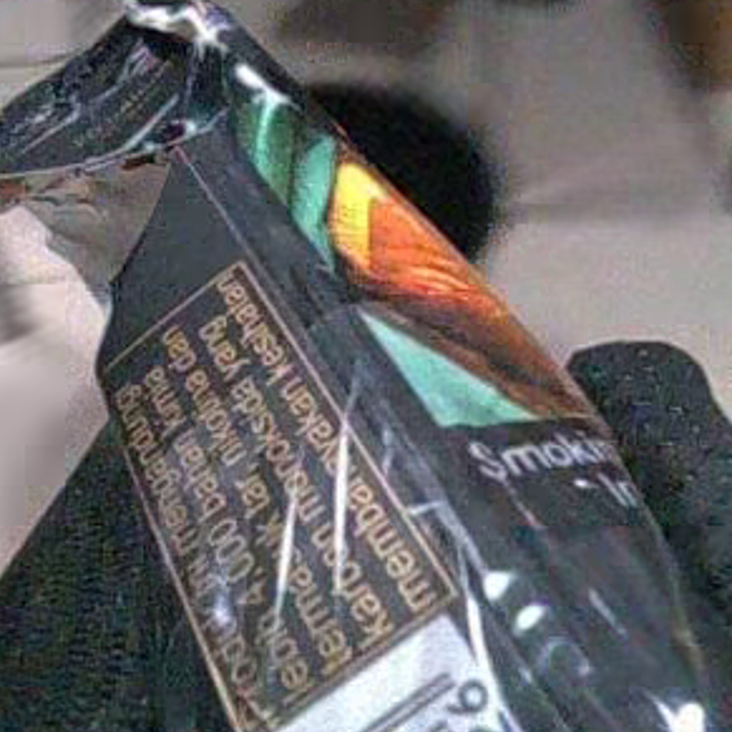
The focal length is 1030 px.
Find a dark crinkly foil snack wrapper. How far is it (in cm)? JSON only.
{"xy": [471, 715], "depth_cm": 5.7}
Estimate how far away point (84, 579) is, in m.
0.066
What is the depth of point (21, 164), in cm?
8.1
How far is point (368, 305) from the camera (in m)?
0.063
